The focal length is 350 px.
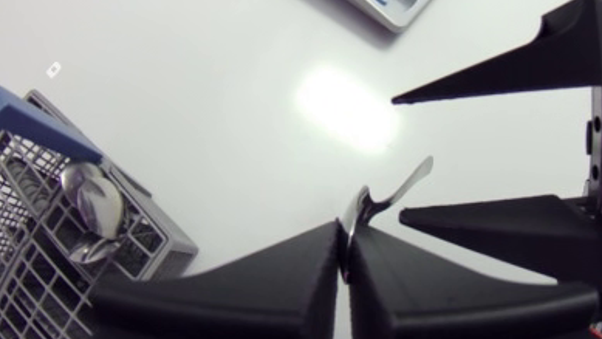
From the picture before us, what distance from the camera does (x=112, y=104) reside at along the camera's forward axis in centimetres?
31.0

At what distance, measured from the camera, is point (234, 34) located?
13.65 inches

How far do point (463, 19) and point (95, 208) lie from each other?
45.9cm

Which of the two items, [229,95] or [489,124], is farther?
[489,124]

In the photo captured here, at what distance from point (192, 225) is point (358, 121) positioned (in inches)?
7.28

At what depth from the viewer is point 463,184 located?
338 millimetres

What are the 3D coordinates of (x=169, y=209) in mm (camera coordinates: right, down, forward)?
(-117, 37, 295)

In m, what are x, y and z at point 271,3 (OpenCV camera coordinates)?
(-0.037, -0.185, 0.363)

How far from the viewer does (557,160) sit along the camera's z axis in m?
0.367

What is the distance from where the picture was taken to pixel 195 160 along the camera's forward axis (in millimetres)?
309

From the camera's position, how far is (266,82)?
1.106 ft

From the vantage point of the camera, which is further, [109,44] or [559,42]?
[109,44]

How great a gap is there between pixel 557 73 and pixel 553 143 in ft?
1.245

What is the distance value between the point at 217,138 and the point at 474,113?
28.1 cm

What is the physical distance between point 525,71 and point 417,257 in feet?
0.233

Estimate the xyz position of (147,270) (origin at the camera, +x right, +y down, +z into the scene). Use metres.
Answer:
(-0.083, 0.054, 0.170)

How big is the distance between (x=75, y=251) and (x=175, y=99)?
0.680ft

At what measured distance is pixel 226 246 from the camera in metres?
0.294

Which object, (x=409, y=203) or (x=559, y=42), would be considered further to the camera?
(x=409, y=203)

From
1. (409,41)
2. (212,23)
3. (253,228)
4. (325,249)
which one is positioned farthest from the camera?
(409,41)

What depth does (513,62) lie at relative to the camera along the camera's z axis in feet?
0.303

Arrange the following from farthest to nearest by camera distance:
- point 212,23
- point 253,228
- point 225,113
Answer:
point 212,23 > point 225,113 > point 253,228

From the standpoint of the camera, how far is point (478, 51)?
39.0 cm
